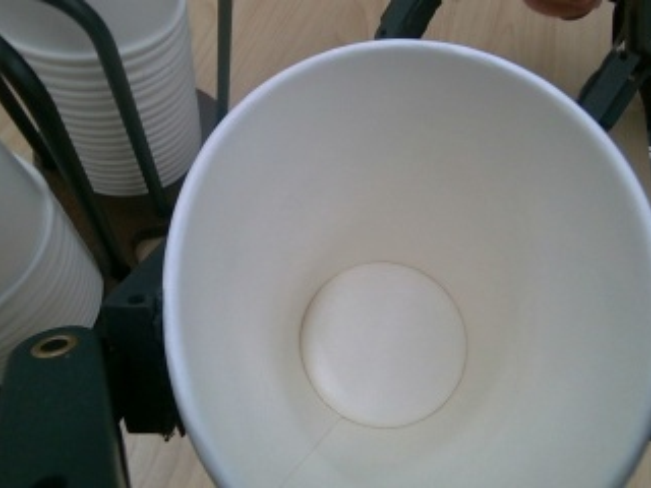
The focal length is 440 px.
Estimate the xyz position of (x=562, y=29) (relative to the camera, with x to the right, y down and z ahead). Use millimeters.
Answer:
(216, -195, 397)

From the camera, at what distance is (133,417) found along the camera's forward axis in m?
0.073

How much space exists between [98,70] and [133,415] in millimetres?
138

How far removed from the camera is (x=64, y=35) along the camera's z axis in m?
0.150

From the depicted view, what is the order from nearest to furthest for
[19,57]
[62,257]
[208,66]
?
[19,57] < [62,257] < [208,66]

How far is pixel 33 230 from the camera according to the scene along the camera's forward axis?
0.457ft

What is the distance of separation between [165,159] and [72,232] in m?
0.066

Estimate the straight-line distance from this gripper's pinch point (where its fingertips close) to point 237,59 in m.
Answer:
0.245

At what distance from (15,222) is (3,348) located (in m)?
0.047

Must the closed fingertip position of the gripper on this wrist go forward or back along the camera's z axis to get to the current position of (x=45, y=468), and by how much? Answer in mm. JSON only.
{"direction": "back", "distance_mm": 65}

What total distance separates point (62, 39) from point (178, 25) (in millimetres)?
43

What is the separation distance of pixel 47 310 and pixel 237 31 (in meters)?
0.245

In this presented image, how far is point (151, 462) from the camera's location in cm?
18.2

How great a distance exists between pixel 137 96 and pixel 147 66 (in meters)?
0.014

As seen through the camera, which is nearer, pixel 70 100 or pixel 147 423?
pixel 147 423

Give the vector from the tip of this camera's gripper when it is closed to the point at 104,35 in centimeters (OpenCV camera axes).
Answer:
(-7.9, -6.6, 2.4)

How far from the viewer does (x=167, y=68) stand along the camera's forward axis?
182 mm

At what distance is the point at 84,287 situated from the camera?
17.9cm

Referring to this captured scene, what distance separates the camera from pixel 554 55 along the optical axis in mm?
374

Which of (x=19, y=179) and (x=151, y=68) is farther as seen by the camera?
(x=151, y=68)

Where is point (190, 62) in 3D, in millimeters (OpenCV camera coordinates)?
(-61, -83, 201)

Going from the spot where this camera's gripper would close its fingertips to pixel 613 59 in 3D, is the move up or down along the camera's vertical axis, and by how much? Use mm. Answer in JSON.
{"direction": "up", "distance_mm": 65}

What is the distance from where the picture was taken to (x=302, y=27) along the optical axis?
0.335 metres

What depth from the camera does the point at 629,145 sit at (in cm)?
33.5

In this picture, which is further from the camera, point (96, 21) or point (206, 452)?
point (96, 21)

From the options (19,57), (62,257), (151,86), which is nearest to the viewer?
(19,57)

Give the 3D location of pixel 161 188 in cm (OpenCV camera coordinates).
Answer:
(-7.8, -2.7, 21.1)
